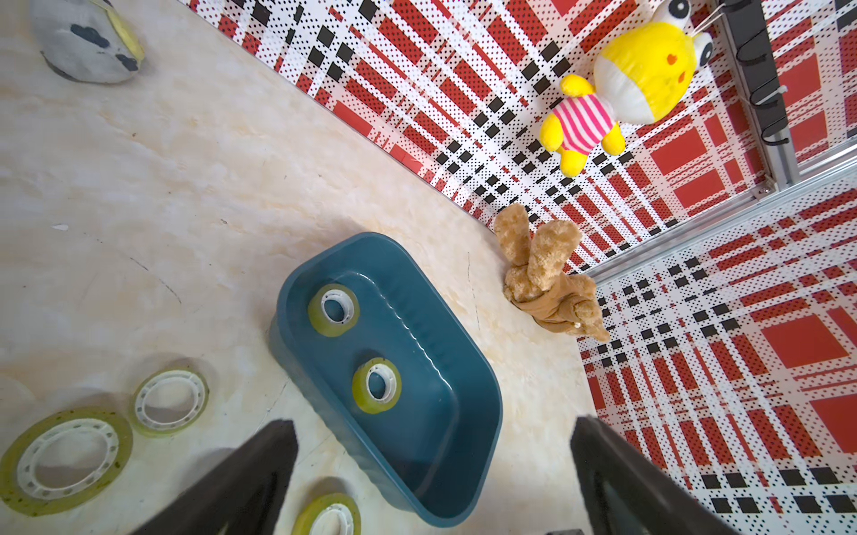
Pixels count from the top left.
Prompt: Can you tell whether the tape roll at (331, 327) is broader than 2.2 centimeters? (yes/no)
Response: Yes

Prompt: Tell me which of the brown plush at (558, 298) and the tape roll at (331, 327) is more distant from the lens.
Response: The brown plush

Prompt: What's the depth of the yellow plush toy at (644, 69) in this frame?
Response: Roughly 36.1 centimeters

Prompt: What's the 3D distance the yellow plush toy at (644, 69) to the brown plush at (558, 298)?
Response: Roughly 33.2 centimeters

